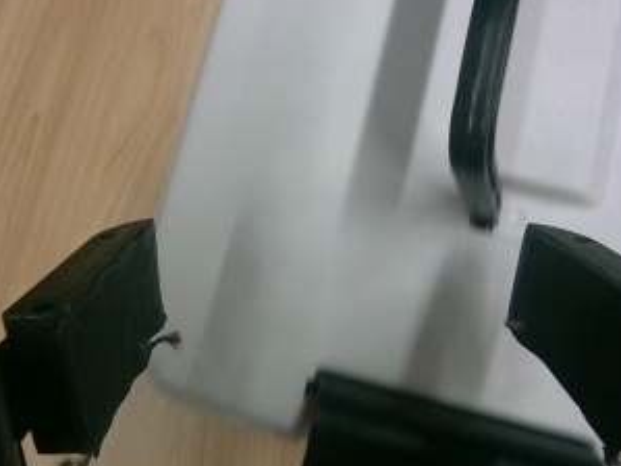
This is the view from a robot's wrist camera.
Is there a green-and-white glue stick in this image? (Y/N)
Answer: N
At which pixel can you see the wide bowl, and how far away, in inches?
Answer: wide bowl not found
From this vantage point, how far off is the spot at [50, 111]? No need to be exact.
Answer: 11 inches
